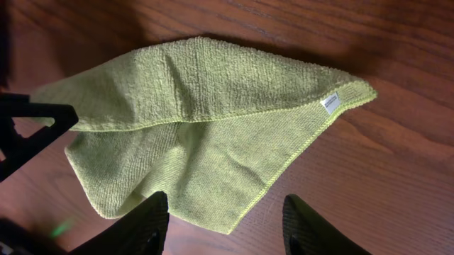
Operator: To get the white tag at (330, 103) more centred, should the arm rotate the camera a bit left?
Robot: no
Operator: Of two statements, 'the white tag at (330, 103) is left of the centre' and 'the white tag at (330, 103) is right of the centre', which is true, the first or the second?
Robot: the second
